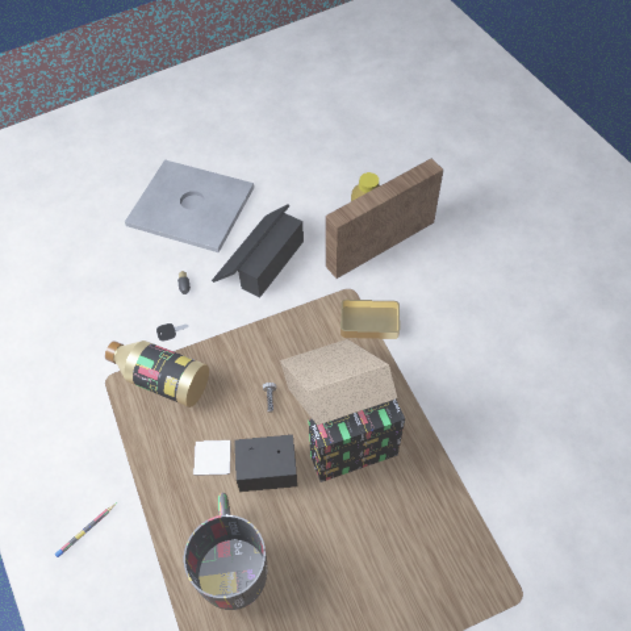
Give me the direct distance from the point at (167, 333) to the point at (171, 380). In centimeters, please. 12.3 centimeters
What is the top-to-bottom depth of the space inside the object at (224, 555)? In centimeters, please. 8.1 centimeters
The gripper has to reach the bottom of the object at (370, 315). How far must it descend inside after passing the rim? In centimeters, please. 1.6 centimeters
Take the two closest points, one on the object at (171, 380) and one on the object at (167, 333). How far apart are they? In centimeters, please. 3.2 centimeters
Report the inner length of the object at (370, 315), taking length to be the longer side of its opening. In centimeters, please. 8.0 centimeters
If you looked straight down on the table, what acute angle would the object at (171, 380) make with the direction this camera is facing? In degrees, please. 65°
